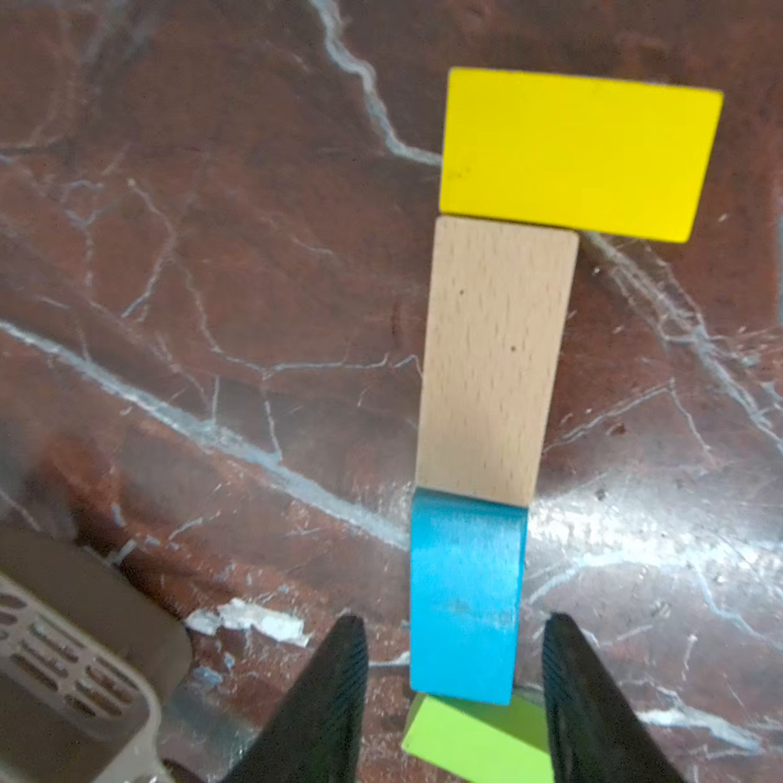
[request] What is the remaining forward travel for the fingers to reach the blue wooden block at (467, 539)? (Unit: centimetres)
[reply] I'd say 2.0 cm.
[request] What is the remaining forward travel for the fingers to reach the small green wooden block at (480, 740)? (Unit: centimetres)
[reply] I'd say 1.1 cm.
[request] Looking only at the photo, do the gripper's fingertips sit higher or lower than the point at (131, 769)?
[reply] In the photo, the gripper's fingertips appear higher than the point at (131, 769).
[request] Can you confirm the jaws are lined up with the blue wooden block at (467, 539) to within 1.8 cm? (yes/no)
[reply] Yes
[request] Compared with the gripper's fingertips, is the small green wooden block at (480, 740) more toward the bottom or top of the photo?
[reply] The small green wooden block at (480, 740) is closer to the bottom edge than the gripper's fingertips.
